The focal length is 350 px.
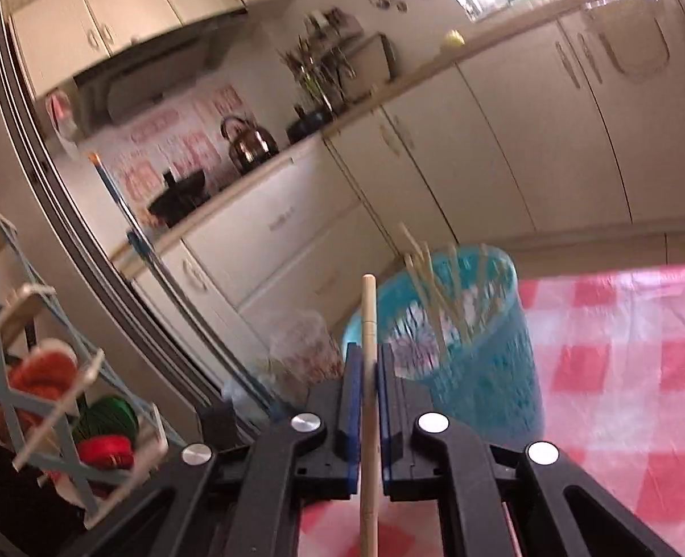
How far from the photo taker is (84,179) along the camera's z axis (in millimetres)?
1370

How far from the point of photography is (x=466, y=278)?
0.265 metres

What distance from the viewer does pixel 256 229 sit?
1.333 metres

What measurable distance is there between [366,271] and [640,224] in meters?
1.178

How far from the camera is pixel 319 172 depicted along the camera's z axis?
1.504 m

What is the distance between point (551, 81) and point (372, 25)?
1.150 metres

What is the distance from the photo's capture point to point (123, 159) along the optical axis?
58.33 inches

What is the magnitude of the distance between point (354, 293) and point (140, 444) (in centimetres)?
118.0

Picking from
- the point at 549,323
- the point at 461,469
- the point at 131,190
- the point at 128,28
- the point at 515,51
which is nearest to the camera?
the point at 461,469

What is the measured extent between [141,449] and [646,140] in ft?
4.524

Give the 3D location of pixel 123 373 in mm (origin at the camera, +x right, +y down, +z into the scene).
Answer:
(-461, 199, 611)

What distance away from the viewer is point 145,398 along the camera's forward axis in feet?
2.088

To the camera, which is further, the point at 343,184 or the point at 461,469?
the point at 343,184

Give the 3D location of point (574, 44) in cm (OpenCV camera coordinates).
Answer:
(59.9, -62.0, 61.3)

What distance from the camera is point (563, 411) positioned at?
9.91 inches

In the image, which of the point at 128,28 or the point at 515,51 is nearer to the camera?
the point at 515,51

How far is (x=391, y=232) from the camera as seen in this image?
166.4 centimetres

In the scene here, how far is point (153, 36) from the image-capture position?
113.0 centimetres

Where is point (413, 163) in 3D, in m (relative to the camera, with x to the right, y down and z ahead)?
(0.275, -0.449, 1.299)

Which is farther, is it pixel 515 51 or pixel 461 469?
pixel 515 51

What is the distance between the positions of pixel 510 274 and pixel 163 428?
2.132ft

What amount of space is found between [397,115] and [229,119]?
87.5 centimetres

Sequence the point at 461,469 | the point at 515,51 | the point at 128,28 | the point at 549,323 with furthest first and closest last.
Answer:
the point at 128,28 > the point at 515,51 > the point at 549,323 > the point at 461,469
